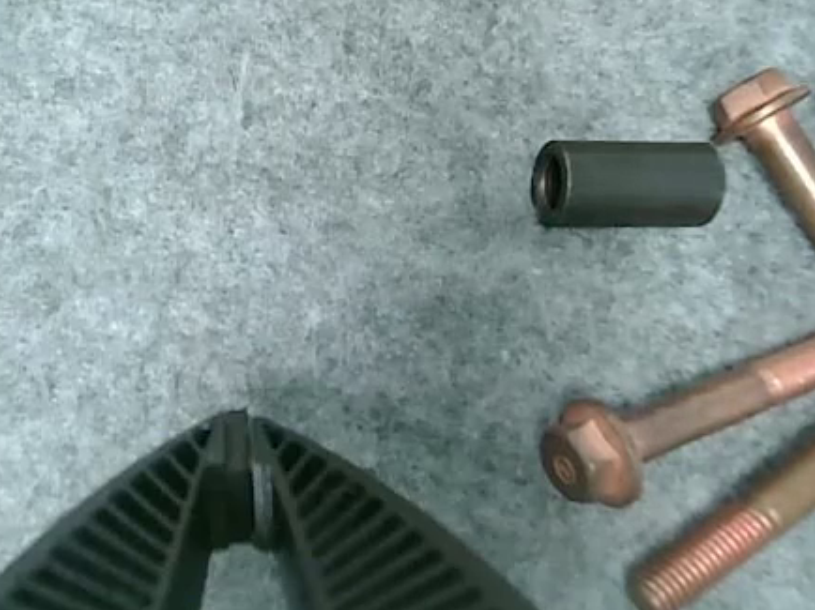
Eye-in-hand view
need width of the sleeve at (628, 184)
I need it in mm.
17 millimeters
